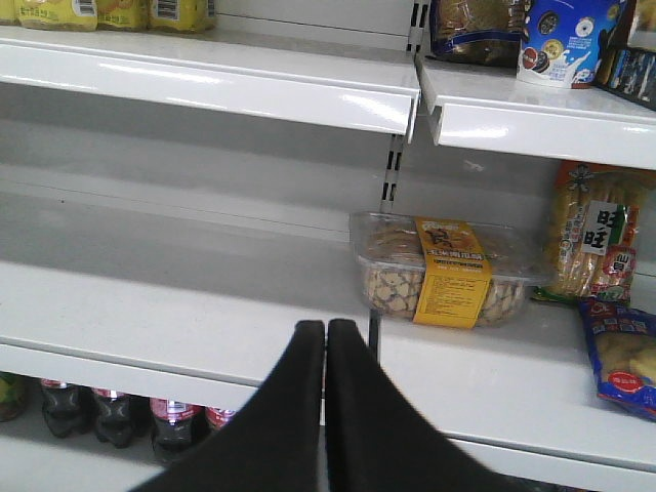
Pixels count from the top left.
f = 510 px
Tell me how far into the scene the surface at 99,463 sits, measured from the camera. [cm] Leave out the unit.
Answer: 74.7
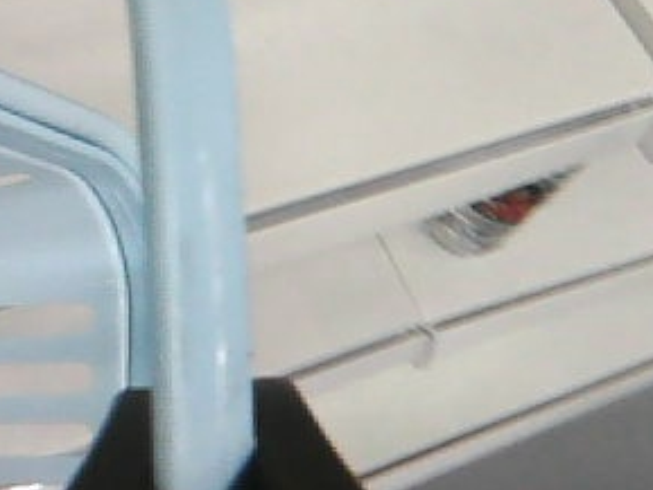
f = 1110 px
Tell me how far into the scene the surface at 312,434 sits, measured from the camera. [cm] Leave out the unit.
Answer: 10.4
